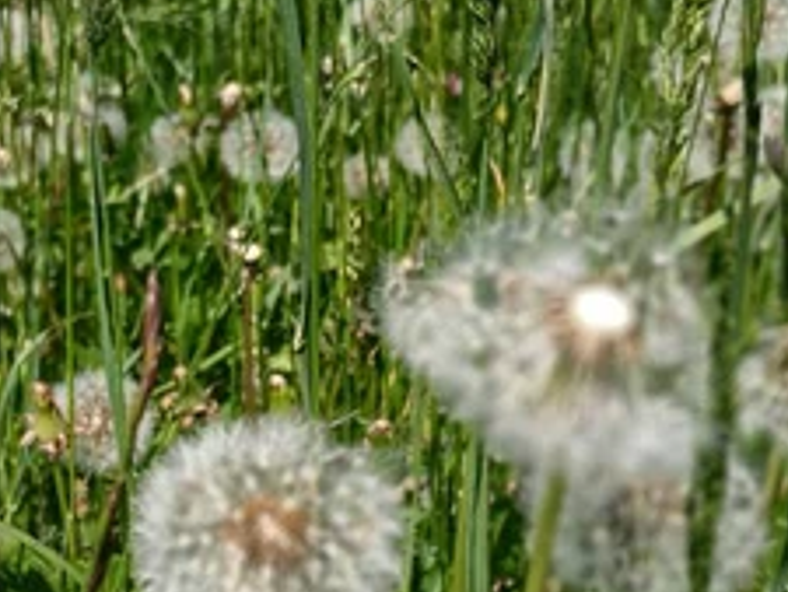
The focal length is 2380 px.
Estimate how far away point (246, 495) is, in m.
0.382
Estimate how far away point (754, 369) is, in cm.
33.9
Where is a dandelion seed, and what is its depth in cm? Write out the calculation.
Pixel: (555, 341)
Edges: (379, 299), (705, 376)
Size in the image = √((705 − 379)² + (376 − 299)²) = 335 px
Actual size ≈ 4.4 cm
Depth = focal length × actual size ÷ size in the image = 2380 × 4.4 ÷ 335 = 31.3 cm
